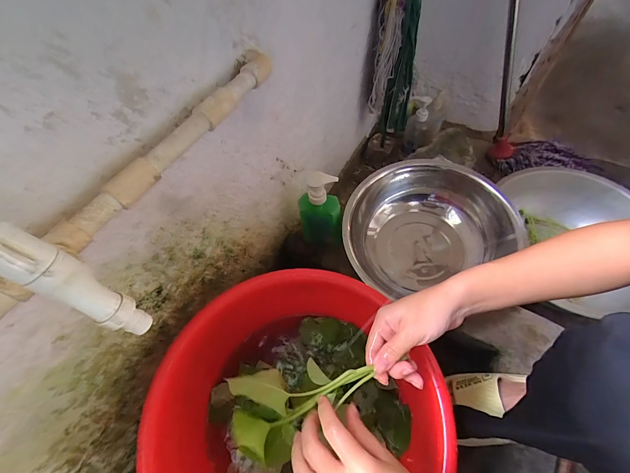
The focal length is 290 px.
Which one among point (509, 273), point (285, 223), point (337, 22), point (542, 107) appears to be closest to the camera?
point (509, 273)

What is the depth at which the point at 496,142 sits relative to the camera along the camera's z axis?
36.81 inches

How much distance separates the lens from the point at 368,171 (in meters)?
0.988

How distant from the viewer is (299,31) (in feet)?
2.057

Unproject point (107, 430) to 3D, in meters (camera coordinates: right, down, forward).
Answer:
(-0.296, 0.276, 0.417)

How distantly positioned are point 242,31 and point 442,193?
508 millimetres

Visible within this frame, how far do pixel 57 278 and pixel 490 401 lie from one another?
1.899ft

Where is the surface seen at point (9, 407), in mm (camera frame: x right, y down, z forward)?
(-292, 164, 280)

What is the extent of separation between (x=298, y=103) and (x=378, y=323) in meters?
0.406

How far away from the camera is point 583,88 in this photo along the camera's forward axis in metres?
1.237

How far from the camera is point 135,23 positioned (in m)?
0.246

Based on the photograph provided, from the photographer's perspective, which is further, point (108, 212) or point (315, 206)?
point (315, 206)

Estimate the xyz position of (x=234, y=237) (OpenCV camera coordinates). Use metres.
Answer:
(-0.141, 0.001, 0.512)

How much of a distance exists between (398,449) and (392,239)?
0.422m

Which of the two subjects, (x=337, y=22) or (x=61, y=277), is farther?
(x=337, y=22)

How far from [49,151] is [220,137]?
189mm

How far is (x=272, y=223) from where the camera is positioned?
0.622 m

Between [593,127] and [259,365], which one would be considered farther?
[593,127]

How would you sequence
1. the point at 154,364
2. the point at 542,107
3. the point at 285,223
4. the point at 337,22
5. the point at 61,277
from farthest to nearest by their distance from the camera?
the point at 542,107, the point at 285,223, the point at 337,22, the point at 154,364, the point at 61,277

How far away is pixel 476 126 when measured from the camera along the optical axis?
1.038m

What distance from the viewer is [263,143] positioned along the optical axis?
46.6 cm

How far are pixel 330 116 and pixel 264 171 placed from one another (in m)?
0.259

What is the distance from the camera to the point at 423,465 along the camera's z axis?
1.303 feet
